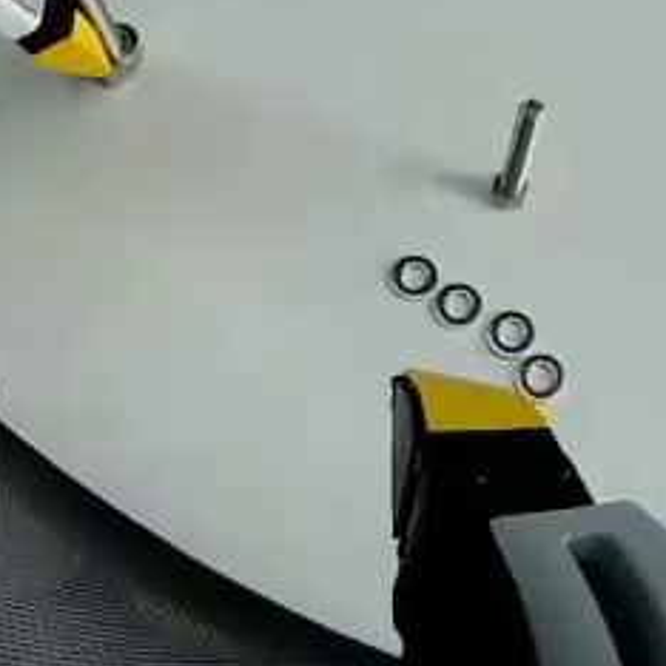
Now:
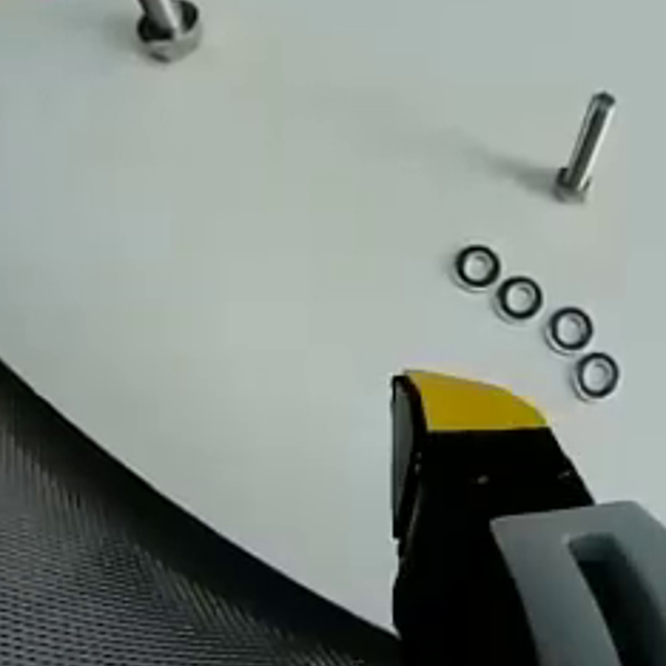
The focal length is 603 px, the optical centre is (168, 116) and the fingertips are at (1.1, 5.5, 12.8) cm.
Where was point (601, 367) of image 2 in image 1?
[545, 368]
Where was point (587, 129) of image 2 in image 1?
[518, 135]
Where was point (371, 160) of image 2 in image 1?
[309, 177]
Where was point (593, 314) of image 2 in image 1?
[533, 317]
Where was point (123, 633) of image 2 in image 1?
[95, 646]
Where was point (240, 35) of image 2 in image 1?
[180, 58]
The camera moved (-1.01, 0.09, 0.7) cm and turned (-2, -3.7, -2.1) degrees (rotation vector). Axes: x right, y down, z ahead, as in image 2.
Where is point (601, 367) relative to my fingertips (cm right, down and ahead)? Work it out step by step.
Same point in image 1: (545, 368)
Lens distortion: too large to triangulate
Depth ~ 16.7 cm
Right of the camera ~ 16.1 cm
Down from the camera ~ 9.3 cm
From the fingertips = (right, down, depth) - fingertips = (16.1, 9.3, 16.7) - (1.1, 5.5, 12.8) = (15.0, 3.8, 3.9) cm
Between the fingers? no
